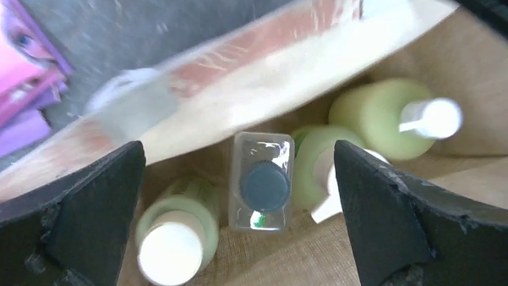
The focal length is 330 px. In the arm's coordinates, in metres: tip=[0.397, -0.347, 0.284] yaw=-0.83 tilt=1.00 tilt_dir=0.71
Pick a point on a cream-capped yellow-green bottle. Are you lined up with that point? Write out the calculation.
Cream-capped yellow-green bottle: at (174, 239)
Where the gripper would land if it went straight down: (232, 144)
Error right in the picture ≈ -0.042 m
Error up in the picture ≈ -0.070 m
Picture right, in the arm's axes = (cos(yaw), sin(yaw)) = (cos(-0.83), sin(-0.83)) = (0.675, -0.738)
Picture up, in the arm's axes = (-sin(yaw), cos(yaw)) = (0.738, 0.675)
Move = error right × picture right + error up × picture up = -0.042 × (0.675, -0.738) + (-0.070) × (0.738, 0.675) = (-0.080, -0.016) m
New position = tip + move = (0.397, -0.347) + (-0.080, -0.016) = (0.317, -0.363) m
Length of the move = √((-0.080)² + (-0.016)²) = 0.082 m
Lined up (within 0.02 m)? 0.082 ≥ 0.02, so no
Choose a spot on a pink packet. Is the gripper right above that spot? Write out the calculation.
Pink packet: at (5, 70)
Where the gripper would land if it went straight down: (232, 144)
Error right in the picture ≈ -0.241 m
Error up in the picture ≈ 0.079 m
Picture right, in the arm's axes = (cos(yaw), sin(yaw)) = (cos(-0.83), sin(-0.83)) = (0.675, -0.738)
Picture up, in the arm's axes = (-sin(yaw), cos(yaw)) = (0.738, 0.675)
Move = error right × picture right + error up × picture up = -0.241 × (0.675, -0.738) + 0.079 × (0.738, 0.675) = (-0.104, 0.231) m
New position = tip + move = (0.397, -0.347) + (-0.104, 0.231) = (0.293, -0.116) m
Length of the move = √((-0.104)² + 0.231²) = 0.253 m
Lined up (within 0.02 m)? 0.253 ≥ 0.02, so no
